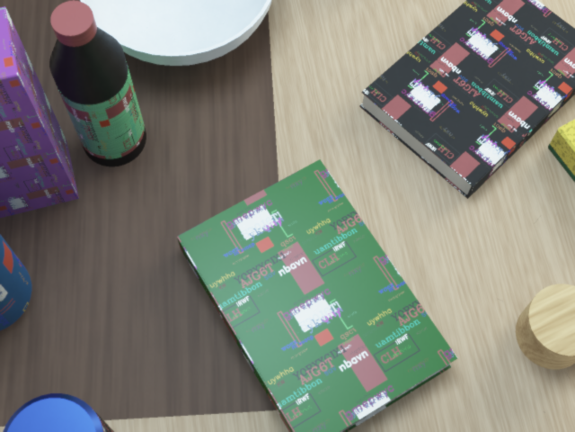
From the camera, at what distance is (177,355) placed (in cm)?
70.2

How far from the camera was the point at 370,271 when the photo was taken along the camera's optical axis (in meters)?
0.702

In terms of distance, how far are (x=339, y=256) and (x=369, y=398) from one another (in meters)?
0.115

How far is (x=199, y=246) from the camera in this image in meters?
0.710

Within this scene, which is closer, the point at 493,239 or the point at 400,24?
the point at 493,239

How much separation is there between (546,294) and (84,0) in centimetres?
46.1

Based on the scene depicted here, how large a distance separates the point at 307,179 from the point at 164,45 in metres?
0.198

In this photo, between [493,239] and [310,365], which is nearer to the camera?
[310,365]

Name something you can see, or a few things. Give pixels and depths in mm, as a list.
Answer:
- bottle (95,86): 656 mm

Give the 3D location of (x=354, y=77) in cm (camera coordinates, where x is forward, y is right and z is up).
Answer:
(80.8, 6.1, 12.6)

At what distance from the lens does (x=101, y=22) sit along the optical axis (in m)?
0.790

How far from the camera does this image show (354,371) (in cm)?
66.9

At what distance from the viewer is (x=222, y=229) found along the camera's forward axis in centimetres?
71.5

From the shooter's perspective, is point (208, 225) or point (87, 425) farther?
point (208, 225)

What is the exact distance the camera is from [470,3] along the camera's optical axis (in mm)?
812

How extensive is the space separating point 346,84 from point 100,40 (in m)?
0.250

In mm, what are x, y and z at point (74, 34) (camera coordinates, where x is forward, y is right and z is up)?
(615, -149, 126)

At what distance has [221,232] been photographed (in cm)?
71.4
